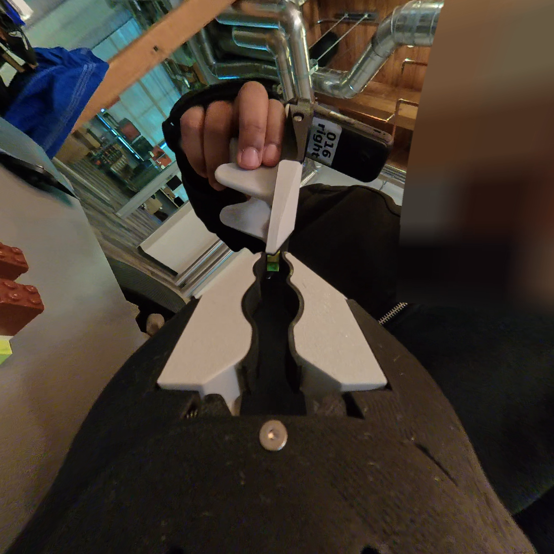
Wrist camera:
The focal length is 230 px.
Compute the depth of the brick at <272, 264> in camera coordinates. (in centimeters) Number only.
14.0

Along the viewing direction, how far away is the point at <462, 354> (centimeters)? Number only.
21.9

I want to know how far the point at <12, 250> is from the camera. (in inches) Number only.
5.0

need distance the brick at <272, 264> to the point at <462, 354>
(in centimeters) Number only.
21.0

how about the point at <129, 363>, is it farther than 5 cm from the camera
Yep

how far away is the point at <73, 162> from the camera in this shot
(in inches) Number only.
139.0

